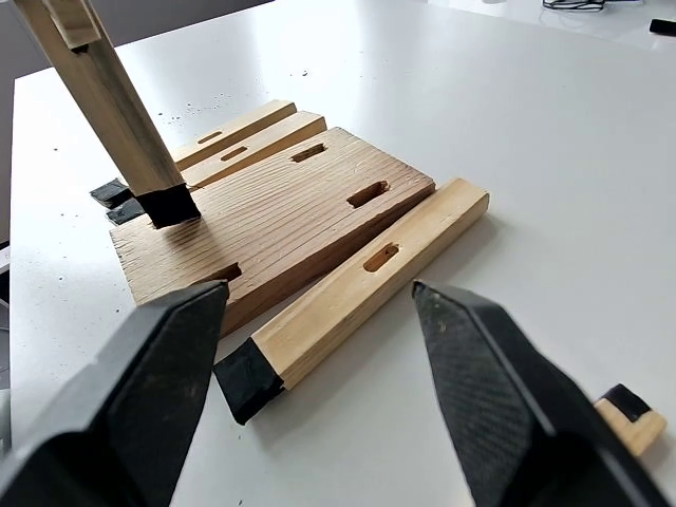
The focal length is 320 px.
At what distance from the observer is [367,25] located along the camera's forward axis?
58.0 cm

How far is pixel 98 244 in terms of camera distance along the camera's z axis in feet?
0.932

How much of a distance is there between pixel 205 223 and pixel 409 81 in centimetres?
33.4

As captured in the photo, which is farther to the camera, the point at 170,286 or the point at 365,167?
the point at 365,167

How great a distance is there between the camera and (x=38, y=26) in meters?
0.156

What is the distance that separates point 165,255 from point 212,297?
0.166m

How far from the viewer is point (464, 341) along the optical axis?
0.071 metres

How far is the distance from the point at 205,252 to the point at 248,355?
9.0 cm

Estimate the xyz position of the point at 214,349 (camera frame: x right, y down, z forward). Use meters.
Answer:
(-0.034, 0.022, 0.093)

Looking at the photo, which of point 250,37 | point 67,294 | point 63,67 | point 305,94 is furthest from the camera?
point 250,37

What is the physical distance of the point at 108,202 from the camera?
0.292 m

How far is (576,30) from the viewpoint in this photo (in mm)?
471

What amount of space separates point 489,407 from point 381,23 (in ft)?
2.296

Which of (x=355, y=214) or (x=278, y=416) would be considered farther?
(x=355, y=214)

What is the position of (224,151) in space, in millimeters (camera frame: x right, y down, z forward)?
(-108, -121, 323)

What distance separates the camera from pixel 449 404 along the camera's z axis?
81mm

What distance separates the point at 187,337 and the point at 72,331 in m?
0.215

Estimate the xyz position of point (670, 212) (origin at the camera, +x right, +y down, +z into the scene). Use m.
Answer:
(0.252, -0.044, 0.235)

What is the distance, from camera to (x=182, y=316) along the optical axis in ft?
0.242

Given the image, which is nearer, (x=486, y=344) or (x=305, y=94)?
(x=486, y=344)

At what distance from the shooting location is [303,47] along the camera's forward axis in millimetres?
542

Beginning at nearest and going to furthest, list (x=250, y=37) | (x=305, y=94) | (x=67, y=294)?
(x=67, y=294) → (x=305, y=94) → (x=250, y=37)
